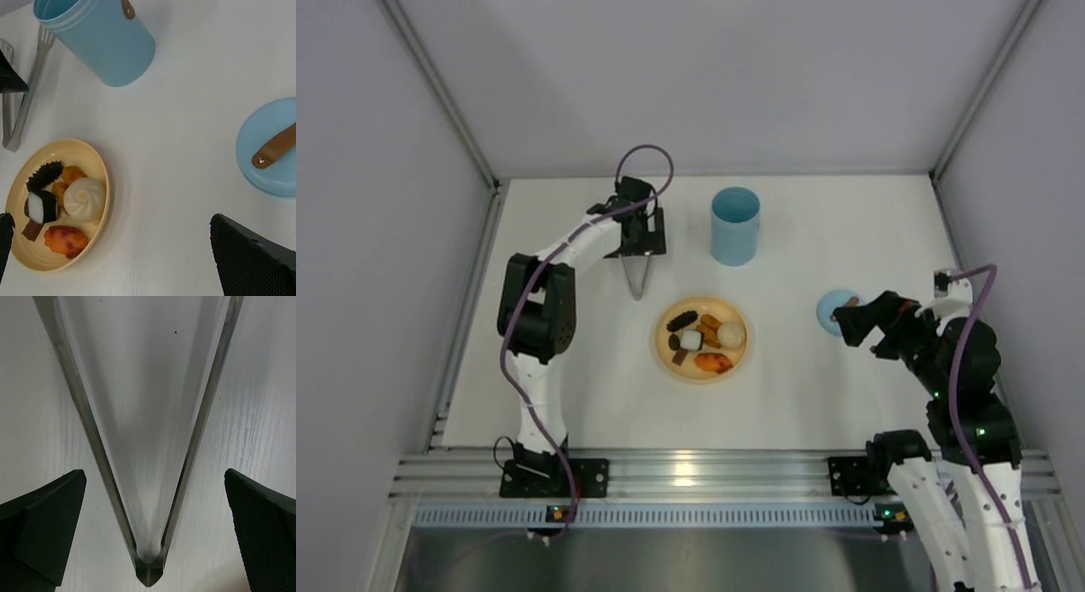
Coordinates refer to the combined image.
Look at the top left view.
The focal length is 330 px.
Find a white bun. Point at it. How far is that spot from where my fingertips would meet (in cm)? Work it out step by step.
Where the fingertips would meet: pixel (109, 216), depth ≈ 14.9 cm
White bun: pixel (84, 199), depth ≈ 42.1 cm
Ahead = object depth − fingertip depth = 42.1 − 14.9 = 27.2 cm
Right of the fingertips ≈ -3.9 cm
Down from the fingertips ≈ 1.4 cm
Straight-line distance = √(ahead² + right² + down²) = √(27.2² + (-3.9)² + 1.4²) = 27.5 cm
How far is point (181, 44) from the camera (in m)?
0.477
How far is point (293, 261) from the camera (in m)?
0.091
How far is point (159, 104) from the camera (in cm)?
46.3
